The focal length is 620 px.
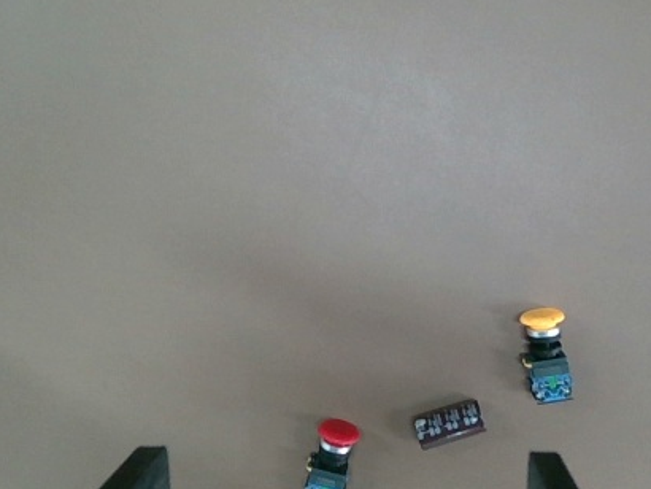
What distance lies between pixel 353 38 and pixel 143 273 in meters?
0.289

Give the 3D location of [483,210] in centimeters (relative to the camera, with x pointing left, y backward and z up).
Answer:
(-14.3, -54.5, 3.1)

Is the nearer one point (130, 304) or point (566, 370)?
point (566, 370)

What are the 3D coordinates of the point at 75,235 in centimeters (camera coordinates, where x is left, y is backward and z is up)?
(23.0, -59.9, 0.8)

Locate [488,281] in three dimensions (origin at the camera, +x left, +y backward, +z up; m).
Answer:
(-0.149, -0.550, -0.034)

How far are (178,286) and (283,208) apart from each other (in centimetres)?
12.3

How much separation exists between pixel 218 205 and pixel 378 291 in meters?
0.167

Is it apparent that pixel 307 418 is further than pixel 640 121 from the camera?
Yes

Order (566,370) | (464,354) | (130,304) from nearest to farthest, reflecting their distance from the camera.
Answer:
(566,370) → (464,354) → (130,304)

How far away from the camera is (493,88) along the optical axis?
53.5 centimetres

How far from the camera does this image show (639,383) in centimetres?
53.9

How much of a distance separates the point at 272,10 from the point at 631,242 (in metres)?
0.385

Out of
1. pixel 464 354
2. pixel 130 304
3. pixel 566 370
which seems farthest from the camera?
pixel 130 304

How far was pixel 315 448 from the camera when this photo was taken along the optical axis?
0.586 m

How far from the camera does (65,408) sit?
615mm

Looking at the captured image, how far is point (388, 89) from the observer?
54.8 centimetres

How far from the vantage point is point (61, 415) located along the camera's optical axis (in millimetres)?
616

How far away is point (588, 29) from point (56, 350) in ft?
1.880

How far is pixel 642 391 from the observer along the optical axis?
1.768 ft

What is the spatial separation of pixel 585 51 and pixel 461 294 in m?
0.244

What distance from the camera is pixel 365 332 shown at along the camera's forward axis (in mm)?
569

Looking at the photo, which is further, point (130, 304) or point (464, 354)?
point (130, 304)

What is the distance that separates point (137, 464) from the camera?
5.64 inches
